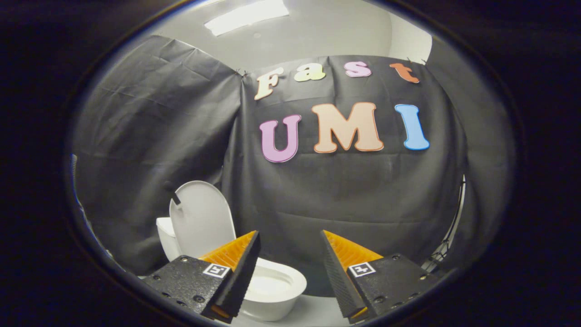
What's the camera's distance to the black cloth wall at (345, 200)?
a) 617 mm b) 933 mm
Answer: a) 617 mm
What's the camera's distance to the spot at (314, 258)?
a) 1270 mm b) 592 mm
Answer: b) 592 mm
What's the camera's distance to the spot at (412, 217)?
a) 269 mm b) 802 mm c) 464 mm d) 156 mm
Answer: c) 464 mm
What's the camera's distance to the spot at (367, 116)?
a) 1093 mm b) 659 mm
Answer: b) 659 mm
What's the camera's distance to the spot at (301, 111)?
a) 487 mm b) 1376 mm c) 819 mm
Answer: c) 819 mm
What's the camera's distance to the spot at (359, 76)?
a) 708 mm b) 1321 mm c) 2462 mm
Answer: a) 708 mm
How far is the spot at (326, 229) from where the picture was taken?
a) 403 mm b) 613 mm
Answer: b) 613 mm
i need the depth for the spot at (358, 146)
a) 1085 mm b) 1810 mm c) 3018 mm d) 651 mm
Answer: d) 651 mm
